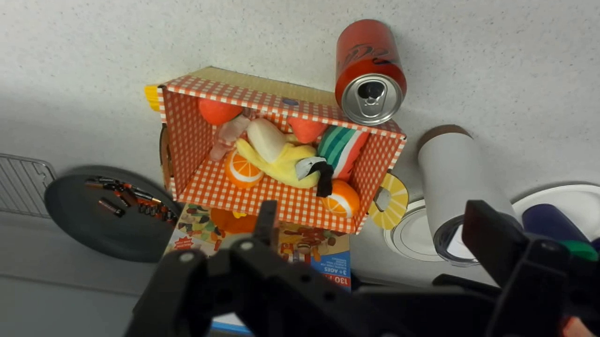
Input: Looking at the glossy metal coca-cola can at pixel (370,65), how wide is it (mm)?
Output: The glossy metal coca-cola can at pixel (370,65): about 60 millimeters.
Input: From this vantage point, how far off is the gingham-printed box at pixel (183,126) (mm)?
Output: It's 411 millimeters away.
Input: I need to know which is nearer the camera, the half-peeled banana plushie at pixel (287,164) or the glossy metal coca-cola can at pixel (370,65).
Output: The glossy metal coca-cola can.
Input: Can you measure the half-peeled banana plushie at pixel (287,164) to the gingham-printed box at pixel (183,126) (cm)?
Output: I get 13.5 centimeters.
